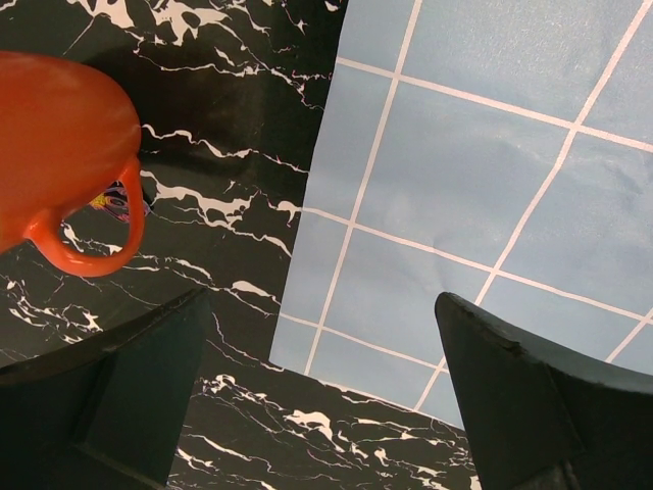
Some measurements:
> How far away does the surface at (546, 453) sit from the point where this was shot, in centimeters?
It's about 7.7 cm away.
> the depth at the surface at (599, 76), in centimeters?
16.4 cm, roughly.
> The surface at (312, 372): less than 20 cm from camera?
No.
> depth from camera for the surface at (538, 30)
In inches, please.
The camera is 6.3 in from the surface at (538, 30).
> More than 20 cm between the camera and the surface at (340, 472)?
Yes.
